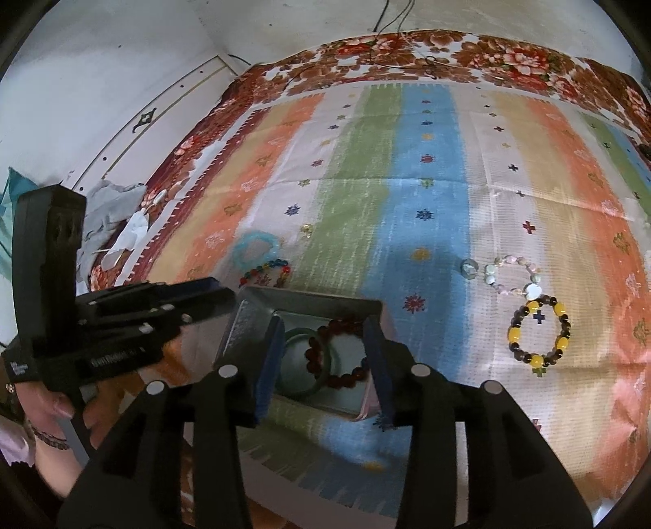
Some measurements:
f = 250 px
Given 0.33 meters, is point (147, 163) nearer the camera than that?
no

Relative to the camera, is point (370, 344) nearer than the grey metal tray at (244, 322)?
yes

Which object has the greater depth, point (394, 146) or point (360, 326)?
point (394, 146)

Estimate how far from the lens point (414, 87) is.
0.500 meters

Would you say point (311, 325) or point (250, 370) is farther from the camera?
point (311, 325)

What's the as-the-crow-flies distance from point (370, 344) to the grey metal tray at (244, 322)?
0.175 meters

